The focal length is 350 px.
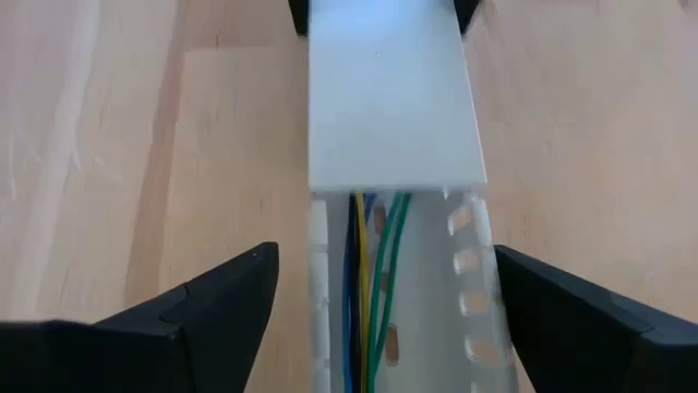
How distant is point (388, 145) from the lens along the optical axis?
0.102 metres

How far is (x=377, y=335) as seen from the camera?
0.134m

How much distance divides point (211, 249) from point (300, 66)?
0.312 feet

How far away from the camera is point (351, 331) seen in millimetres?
131

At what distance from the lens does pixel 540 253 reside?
0.146m

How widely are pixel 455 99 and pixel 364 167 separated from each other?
1.42 inches

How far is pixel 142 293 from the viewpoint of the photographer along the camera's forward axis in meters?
0.137

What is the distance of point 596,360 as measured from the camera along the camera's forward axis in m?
0.065

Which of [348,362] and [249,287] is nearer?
[249,287]

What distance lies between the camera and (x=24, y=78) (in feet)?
0.539

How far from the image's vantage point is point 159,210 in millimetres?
147

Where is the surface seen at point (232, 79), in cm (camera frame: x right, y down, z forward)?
(-5.7, -5.7, 16.8)

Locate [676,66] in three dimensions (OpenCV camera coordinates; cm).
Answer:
(16.5, -6.8, 17.8)

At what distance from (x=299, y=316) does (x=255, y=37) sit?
0.442 ft

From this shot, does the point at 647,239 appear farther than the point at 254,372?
Yes

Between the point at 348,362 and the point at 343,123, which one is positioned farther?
the point at 348,362
